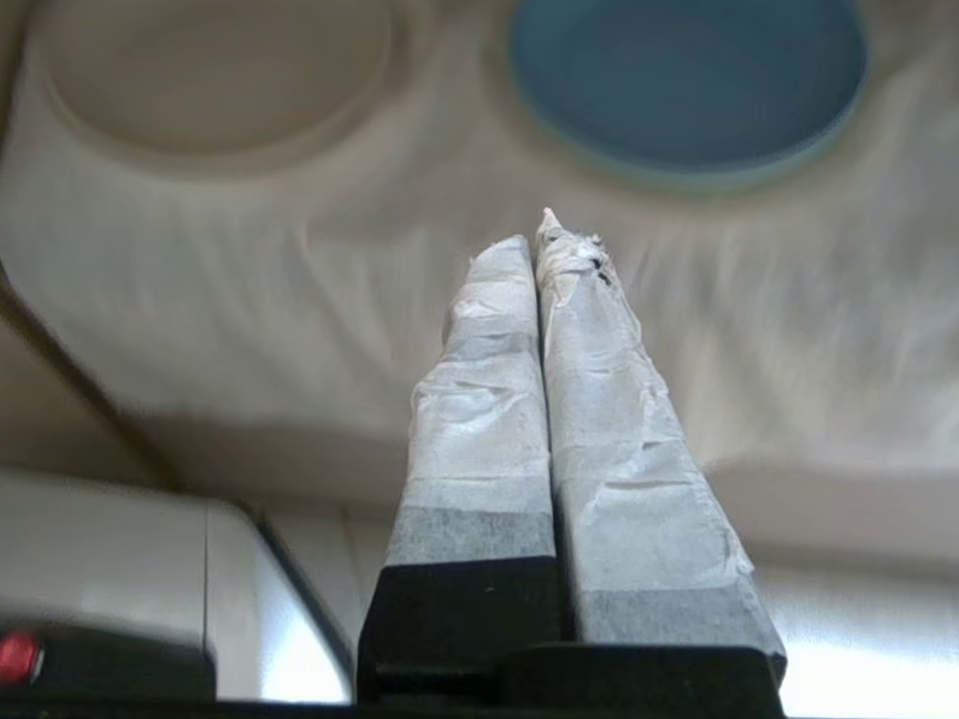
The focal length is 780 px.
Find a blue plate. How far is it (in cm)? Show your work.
Pixel: (689, 54)
Edges: (518, 7), (856, 97)
Size in pixels = √((856 − 518)² + (97 − 7)²) = 350 px
Actual size ≈ 19.1 cm
Distance from the camera = focal length × actual size ÷ size in pixels = 780 × 19.1 ÷ 350 = 42.6 cm
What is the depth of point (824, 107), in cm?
40.2
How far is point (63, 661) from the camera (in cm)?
51.2
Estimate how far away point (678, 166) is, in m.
0.387
